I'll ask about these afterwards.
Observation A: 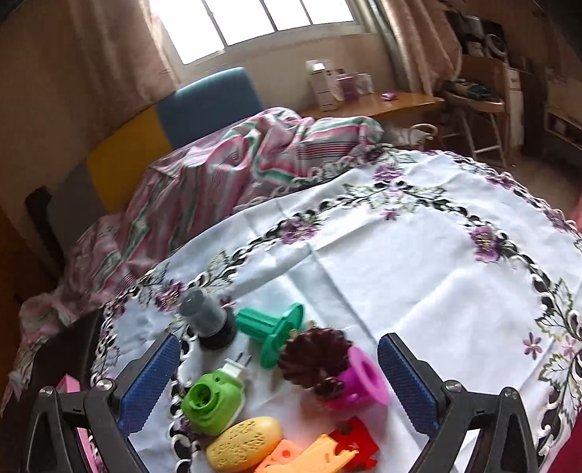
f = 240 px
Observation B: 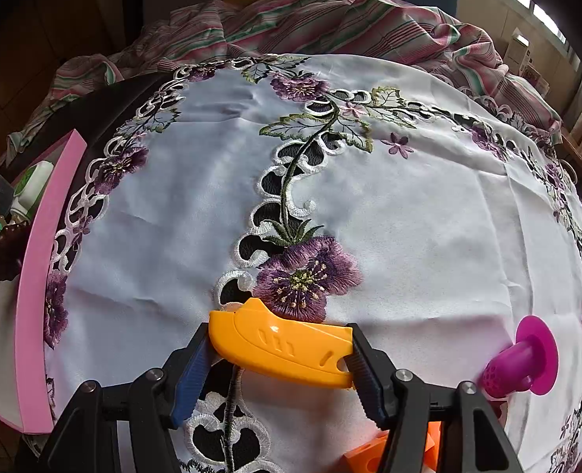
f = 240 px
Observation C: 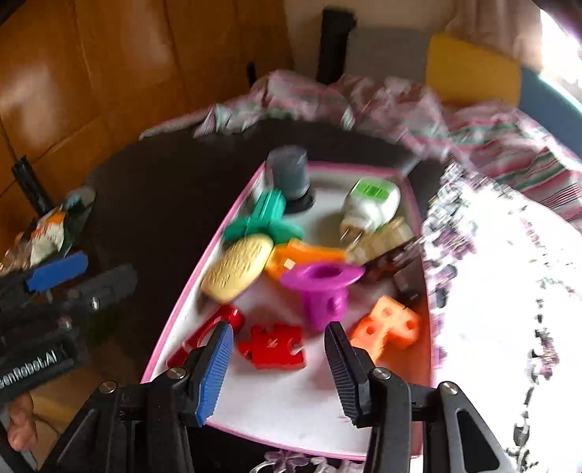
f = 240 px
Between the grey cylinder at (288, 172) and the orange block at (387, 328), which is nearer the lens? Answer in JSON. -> {"answer": "orange block"}
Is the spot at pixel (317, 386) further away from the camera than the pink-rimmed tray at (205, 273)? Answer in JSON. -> {"answer": false}
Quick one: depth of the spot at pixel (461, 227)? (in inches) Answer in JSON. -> {"answer_in": 10.0}
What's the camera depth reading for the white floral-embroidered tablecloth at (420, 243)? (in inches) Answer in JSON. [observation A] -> {"answer_in": 11.1}
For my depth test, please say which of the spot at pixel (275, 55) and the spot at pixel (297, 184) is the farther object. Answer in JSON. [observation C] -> {"answer": "spot at pixel (275, 55)"}
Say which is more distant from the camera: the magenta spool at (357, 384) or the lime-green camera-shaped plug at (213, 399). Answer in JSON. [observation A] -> {"answer": "lime-green camera-shaped plug"}
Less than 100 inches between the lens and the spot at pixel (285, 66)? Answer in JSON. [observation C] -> {"answer": true}
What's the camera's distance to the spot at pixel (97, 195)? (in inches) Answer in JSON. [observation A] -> {"answer_in": 29.8}
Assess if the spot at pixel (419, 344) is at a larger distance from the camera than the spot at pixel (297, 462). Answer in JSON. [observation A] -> {"answer": true}
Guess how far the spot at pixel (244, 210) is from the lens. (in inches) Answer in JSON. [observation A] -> {"answer_in": 17.6}
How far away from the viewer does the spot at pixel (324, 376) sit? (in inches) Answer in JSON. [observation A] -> {"answer_in": 6.4}
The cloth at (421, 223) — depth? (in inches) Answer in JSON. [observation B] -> {"answer_in": 6.0}
